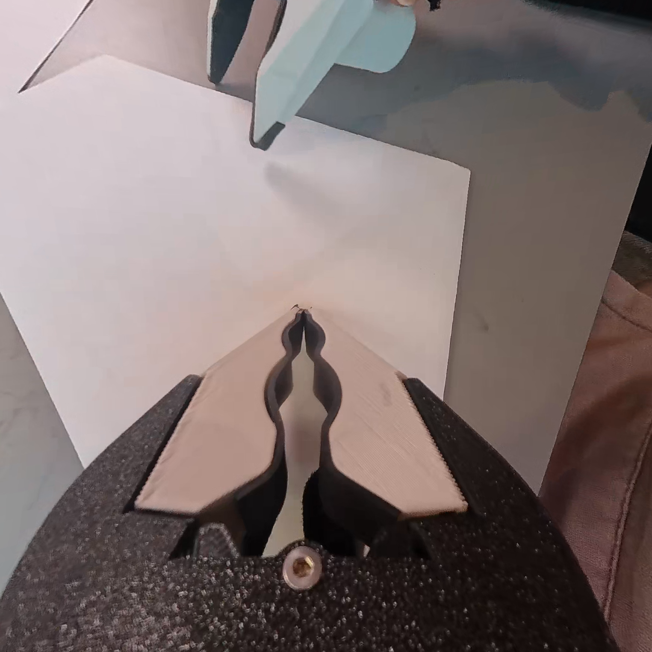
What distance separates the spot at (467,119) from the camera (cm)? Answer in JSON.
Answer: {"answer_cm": 19.8}
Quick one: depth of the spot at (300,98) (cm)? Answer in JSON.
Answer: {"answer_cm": 14.4}
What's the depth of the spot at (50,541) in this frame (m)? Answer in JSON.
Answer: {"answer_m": 0.054}
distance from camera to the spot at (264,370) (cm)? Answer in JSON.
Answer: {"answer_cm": 9.8}
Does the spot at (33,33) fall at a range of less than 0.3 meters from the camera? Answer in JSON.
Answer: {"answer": true}
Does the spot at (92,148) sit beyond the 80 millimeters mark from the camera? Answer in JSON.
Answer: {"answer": true}
